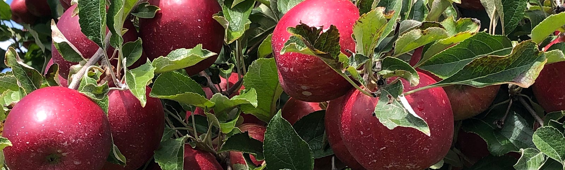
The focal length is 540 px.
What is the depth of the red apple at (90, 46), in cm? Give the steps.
Opposite edges: (52, 59), (141, 60)
True size ≈ 12.4 cm
Apparent size = sqrt((141 - 52)^2 + (60 - 59)^2) = 89 px
Depth = focal length * true size / apparent size = 540 * 12.4 / 89 = 75.2 cm
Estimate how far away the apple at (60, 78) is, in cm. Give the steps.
Opposite edges: (48, 61), (66, 86)
True size ≈ 4.7 cm
Apparent size = sqrt((66 - 48)^2 + (86 - 61)^2) = 31 px
Depth = focal length * true size / apparent size = 540 * 4.7 / 31 = 81.9 cm
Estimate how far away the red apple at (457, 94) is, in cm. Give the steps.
Opposite edges: (409, 62), (492, 102)
True size ≈ 11.9 cm
Apparent size = sqrt((492 - 409)^2 + (102 - 62)^2) = 92 px
Depth = focal length * true size / apparent size = 540 * 11.9 / 92 = 69.8 cm
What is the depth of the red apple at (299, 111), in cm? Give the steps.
Opposite edges: (285, 119), (319, 102)
True size ≈ 5.9 cm
Apparent size = sqrt((319 - 285)^2 + (119 - 102)^2) = 38 px
Depth = focal length * true size / apparent size = 540 * 5.9 / 38 = 83.8 cm
